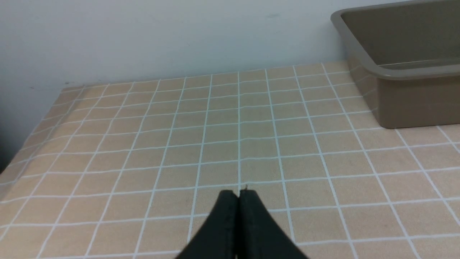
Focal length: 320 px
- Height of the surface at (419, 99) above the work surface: 51 millimetres
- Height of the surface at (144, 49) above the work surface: 54 millimetres
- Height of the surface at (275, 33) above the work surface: 59 millimetres
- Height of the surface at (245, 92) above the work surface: 0 millimetres
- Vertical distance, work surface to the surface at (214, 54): 33 millimetres
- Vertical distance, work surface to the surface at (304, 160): 0 millimetres
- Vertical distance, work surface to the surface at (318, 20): 72 millimetres
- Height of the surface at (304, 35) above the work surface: 51 millimetres
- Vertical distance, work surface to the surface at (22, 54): 68 millimetres
